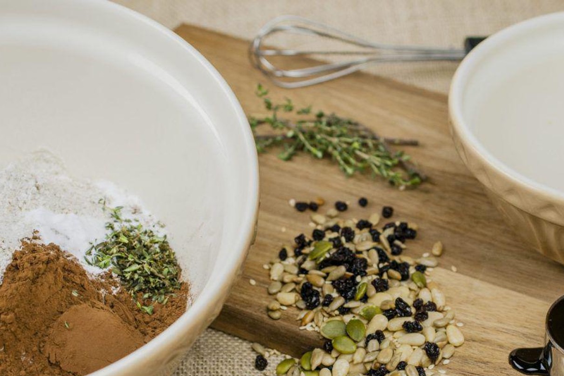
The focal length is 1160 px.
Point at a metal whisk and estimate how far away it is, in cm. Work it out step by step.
Pixel: (340, 67)
Edges: (249, 53), (482, 39)
Span in the image = sqrt((482 - 249)^2 + (53 - 39)^2) = 233 px
Physical span: about 17.4 cm
Distance from the camera = focal length * physical span / span in the image = 1160 * 17.4 / 233 = 86.6 cm
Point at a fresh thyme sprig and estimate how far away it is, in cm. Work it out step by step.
Pixel: (334, 142)
Edges: (251, 117), (422, 177)
Span in the image = sqrt((422 - 251)^2 + (177 - 117)^2) = 181 px
Physical span: about 12.4 cm
Distance from the camera = focal length * physical span / span in the image = 1160 * 12.4 / 181 = 79.5 cm
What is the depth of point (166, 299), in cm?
64.8
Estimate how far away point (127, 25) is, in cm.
69.0
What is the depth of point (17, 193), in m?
0.67
